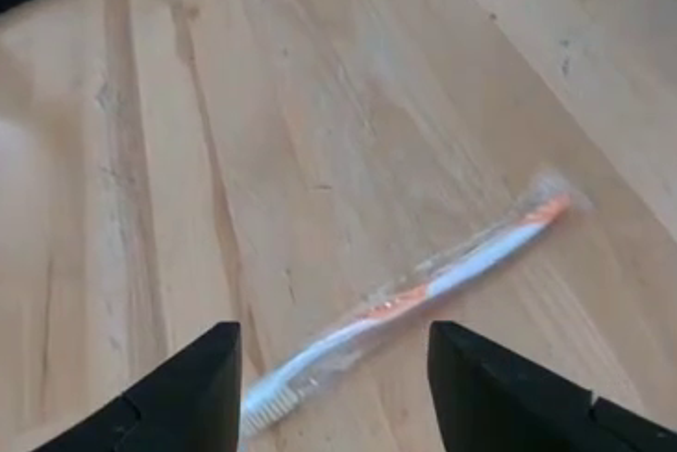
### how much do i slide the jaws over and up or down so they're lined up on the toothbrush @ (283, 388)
0.3 inches to the left, then 4.0 inches down

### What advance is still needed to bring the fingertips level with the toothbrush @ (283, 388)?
5.3 inches

